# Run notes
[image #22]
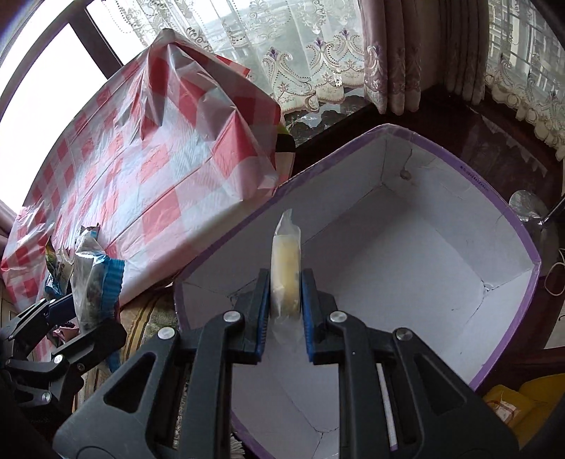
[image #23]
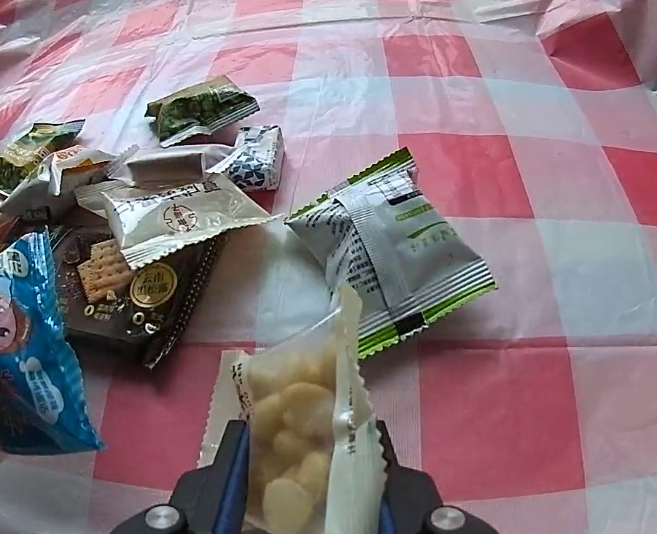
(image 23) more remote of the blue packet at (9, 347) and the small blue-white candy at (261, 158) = small blue-white candy
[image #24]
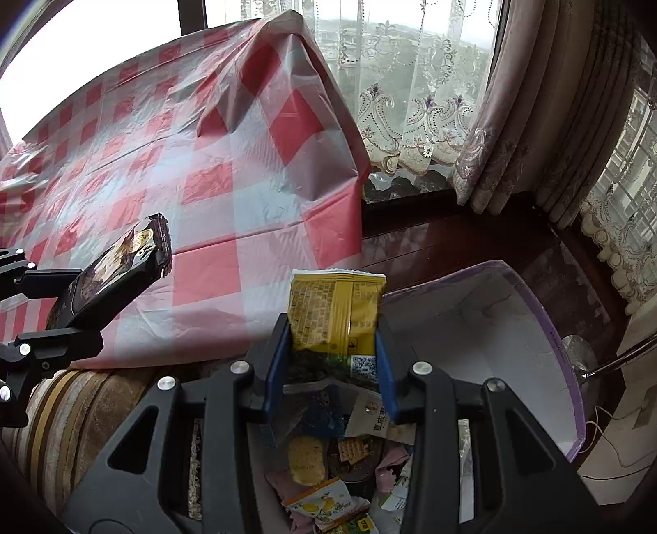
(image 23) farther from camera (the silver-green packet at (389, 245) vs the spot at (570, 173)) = spot at (570, 173)
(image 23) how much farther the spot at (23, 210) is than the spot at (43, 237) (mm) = 53
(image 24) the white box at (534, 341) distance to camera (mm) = 197
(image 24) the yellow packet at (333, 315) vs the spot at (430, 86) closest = yellow packet at (333, 315)
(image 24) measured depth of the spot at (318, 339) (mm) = 108
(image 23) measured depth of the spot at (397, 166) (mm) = 177
